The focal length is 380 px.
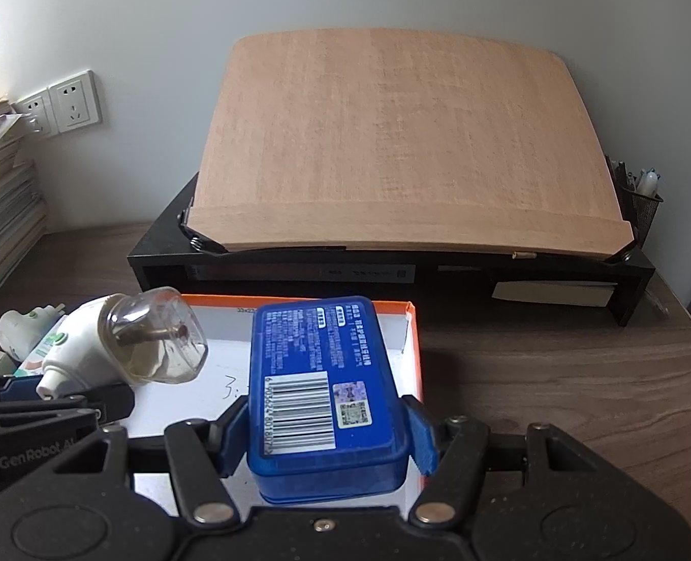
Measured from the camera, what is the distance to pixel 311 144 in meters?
0.308

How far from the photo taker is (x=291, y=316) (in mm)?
154

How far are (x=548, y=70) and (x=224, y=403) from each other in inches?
18.34

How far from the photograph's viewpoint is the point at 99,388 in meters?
0.152

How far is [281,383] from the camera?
12.8 centimetres

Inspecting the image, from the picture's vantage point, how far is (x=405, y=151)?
30.3 centimetres

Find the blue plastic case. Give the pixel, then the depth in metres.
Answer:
(322, 378), 0.129 metres

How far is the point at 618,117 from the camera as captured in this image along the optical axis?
0.382 metres

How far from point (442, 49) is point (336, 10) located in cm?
12.3

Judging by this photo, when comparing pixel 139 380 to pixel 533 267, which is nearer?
pixel 139 380

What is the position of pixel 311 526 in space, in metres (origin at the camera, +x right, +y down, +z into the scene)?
(-0.005, 0.039, 0.052)

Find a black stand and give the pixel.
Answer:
(373, 272)

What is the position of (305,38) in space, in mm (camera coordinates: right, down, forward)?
(-40, -267, 354)

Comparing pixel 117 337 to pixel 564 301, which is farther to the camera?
pixel 564 301

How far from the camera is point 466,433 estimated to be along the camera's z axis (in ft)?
0.275

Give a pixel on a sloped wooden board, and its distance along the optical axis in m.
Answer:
[399,144], 0.305 m

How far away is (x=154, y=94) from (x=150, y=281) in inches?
10.55

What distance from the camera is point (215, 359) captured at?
29.1cm

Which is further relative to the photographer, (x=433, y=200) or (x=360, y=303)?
(x=433, y=200)

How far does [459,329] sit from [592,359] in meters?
0.133
